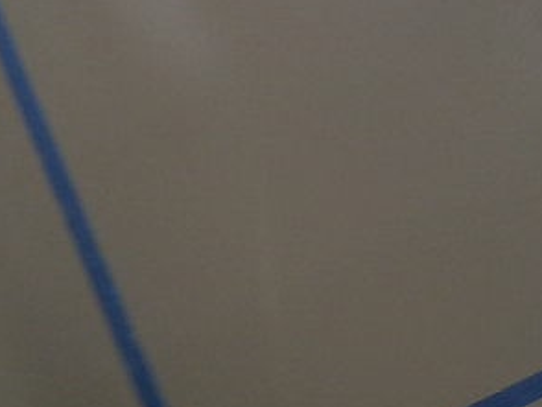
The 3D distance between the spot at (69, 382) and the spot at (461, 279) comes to 18.5cm.
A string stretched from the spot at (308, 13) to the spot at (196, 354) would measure 18.1cm.
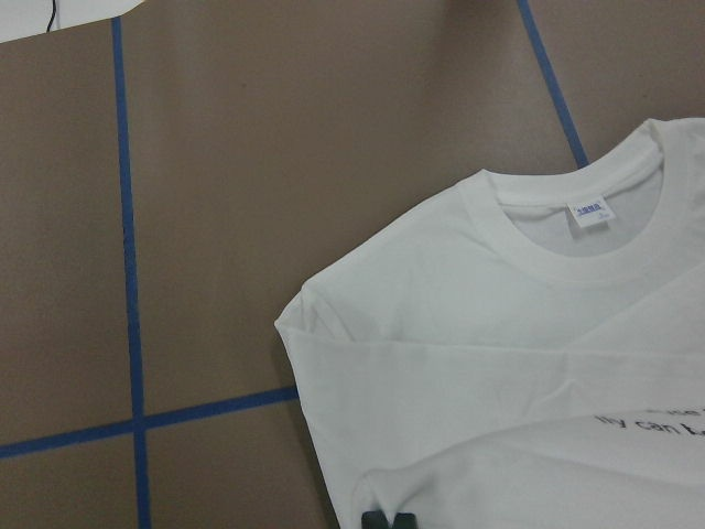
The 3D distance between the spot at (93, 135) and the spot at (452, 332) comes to 37.6cm.
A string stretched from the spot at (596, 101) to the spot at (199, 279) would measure 37.8cm.
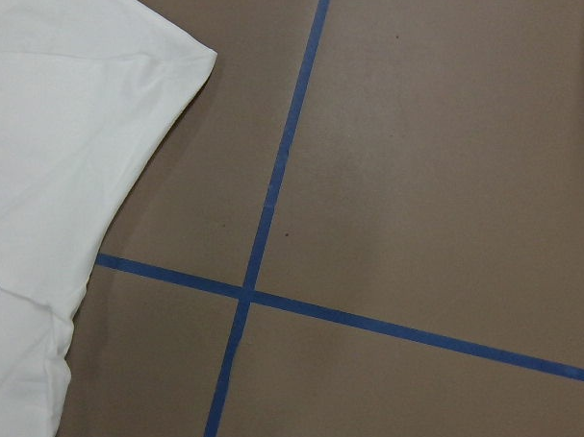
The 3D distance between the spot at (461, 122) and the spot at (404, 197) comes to 9.0cm.
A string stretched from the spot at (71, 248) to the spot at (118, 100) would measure 13.5cm.
